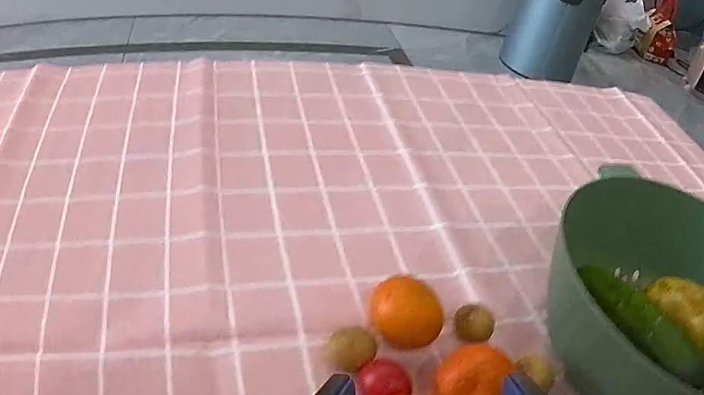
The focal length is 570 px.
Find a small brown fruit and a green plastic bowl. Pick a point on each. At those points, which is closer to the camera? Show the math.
Small brown fruit: pixel (351, 345), depth: about 29.5 cm
Green plastic bowl: pixel (622, 221), depth: about 39.3 cm
Comparison: 29.5 < 39.3
Closer: small brown fruit
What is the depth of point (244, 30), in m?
1.476
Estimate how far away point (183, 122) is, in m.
0.430
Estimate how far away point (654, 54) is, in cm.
211.9
